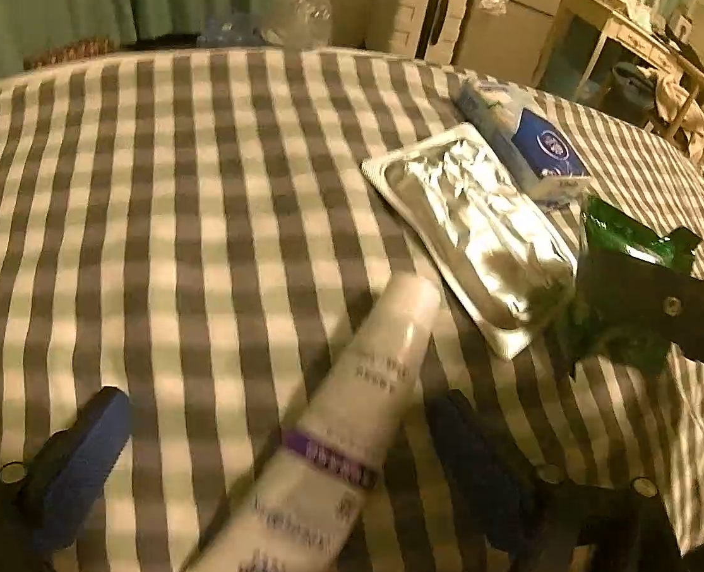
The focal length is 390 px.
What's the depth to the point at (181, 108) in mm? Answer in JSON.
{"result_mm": 152}
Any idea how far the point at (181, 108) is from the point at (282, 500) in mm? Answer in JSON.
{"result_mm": 163}
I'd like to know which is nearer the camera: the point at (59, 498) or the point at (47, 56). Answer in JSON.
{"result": "point at (59, 498)"}
